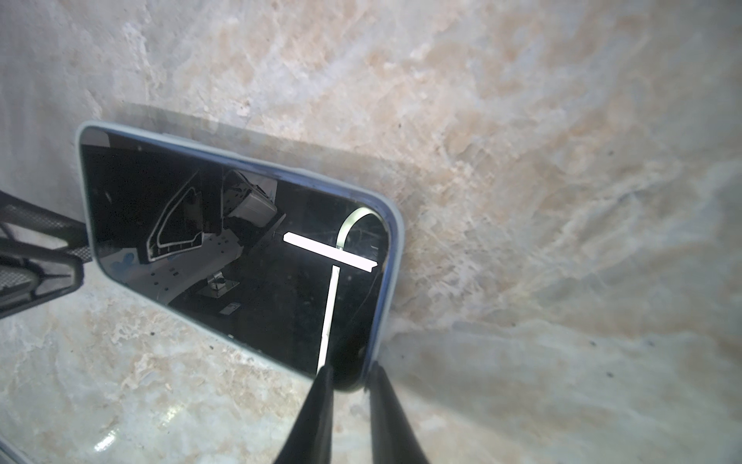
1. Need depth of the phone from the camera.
~10.8 cm
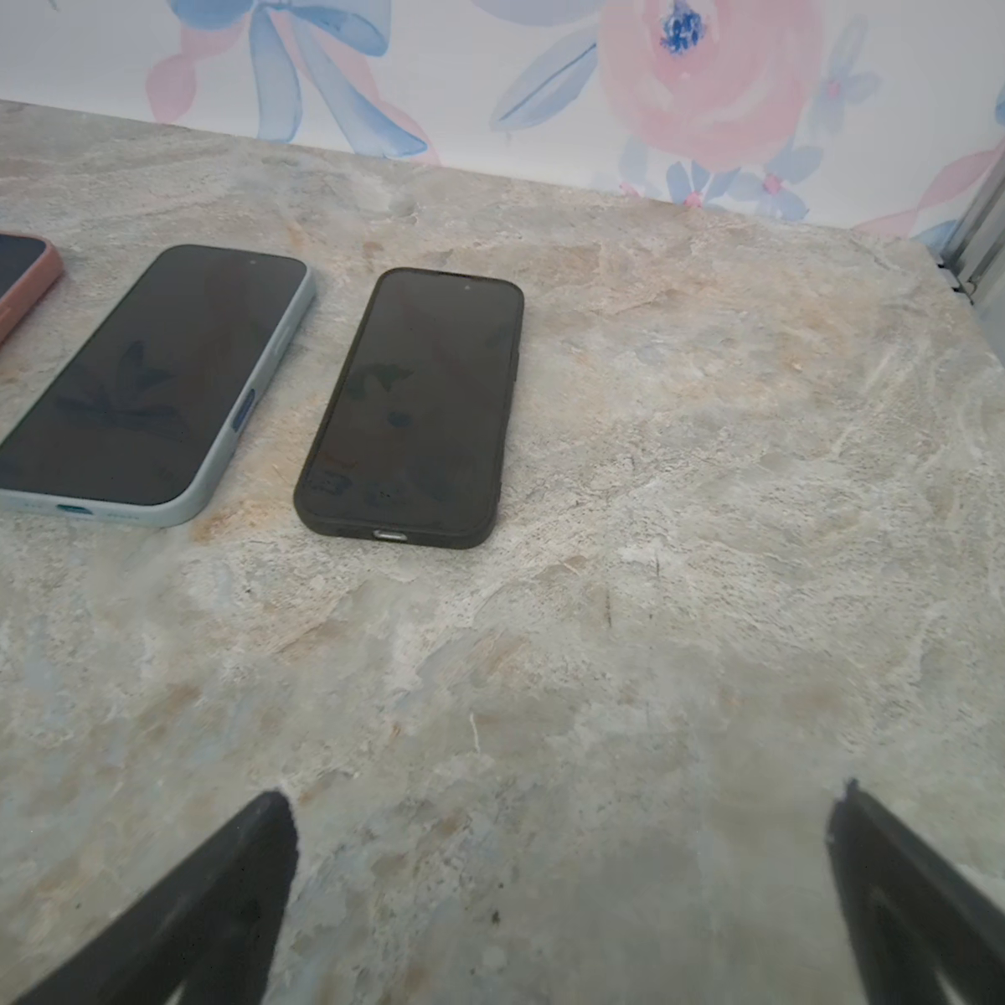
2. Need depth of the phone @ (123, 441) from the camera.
~21.8 cm
